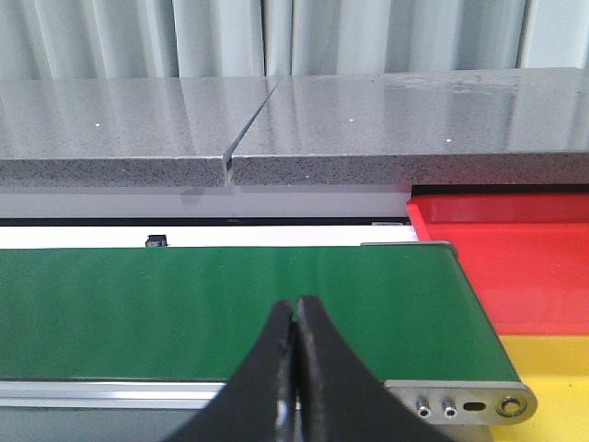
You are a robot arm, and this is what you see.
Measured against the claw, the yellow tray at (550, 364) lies right.
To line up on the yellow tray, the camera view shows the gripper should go down.
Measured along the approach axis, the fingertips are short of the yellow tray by 7 in.
